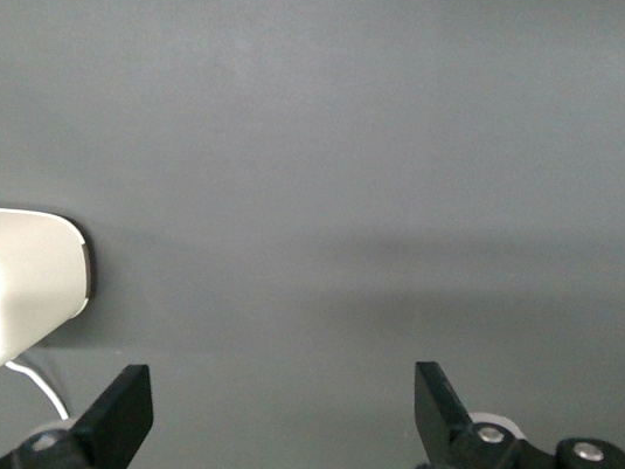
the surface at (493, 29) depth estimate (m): 0.47
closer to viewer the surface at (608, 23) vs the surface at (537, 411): surface at (608, 23)
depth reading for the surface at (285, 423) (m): 0.60
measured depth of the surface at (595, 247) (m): 0.53
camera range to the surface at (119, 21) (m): 0.49
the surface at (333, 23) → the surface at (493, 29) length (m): 0.17
